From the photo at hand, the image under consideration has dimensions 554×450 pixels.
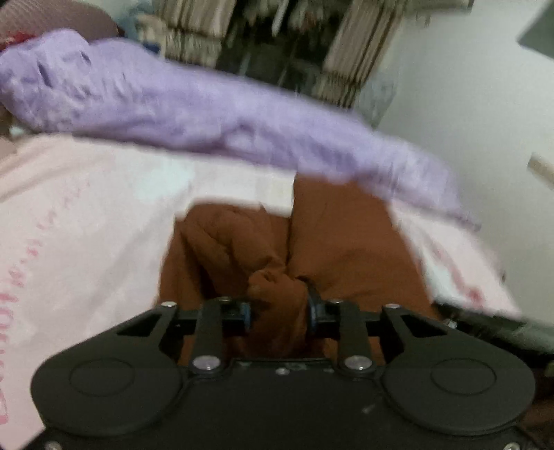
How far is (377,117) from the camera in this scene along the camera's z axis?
2379 millimetres

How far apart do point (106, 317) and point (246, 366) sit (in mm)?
213

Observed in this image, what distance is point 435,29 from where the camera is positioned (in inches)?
61.58

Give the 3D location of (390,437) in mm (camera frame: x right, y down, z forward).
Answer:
(21, 40, 34)

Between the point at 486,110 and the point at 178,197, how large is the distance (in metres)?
1.893

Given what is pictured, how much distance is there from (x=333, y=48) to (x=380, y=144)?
1.942m

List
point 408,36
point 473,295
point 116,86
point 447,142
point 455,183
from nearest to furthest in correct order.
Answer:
point 473,295
point 116,86
point 455,183
point 447,142
point 408,36

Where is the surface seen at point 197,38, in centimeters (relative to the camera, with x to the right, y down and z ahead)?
(-75.9, -166.8, 175.7)

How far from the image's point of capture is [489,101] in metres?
1.173

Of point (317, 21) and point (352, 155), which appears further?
point (317, 21)

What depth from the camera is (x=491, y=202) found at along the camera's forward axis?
1186mm

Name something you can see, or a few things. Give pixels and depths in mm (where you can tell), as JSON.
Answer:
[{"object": "brown garment", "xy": [332, 235]}, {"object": "pink blanket", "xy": [79, 221], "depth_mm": 265}, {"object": "lilac quilt", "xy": [194, 104], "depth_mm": 641}]

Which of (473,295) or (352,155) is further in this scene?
(352,155)

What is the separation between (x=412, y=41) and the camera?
6.167 ft

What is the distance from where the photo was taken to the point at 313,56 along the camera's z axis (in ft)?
9.201

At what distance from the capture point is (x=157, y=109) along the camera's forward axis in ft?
1.659

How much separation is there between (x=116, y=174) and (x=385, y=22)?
9.631ft

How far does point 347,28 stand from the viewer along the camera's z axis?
1965 mm
